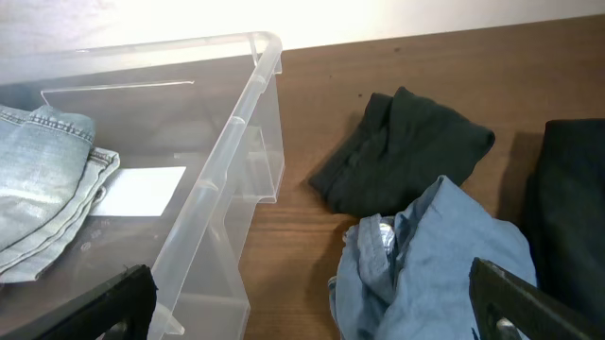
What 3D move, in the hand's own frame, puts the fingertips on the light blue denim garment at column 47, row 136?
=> left by 0.245 m, down by 0.022 m, forward by 0.207 m
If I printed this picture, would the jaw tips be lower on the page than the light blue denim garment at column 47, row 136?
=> yes
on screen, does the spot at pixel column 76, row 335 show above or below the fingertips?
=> below
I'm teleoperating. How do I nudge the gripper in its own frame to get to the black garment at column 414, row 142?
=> right by 0.101 m, down by 0.020 m, forward by 0.186 m
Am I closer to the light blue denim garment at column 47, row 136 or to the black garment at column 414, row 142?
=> black garment
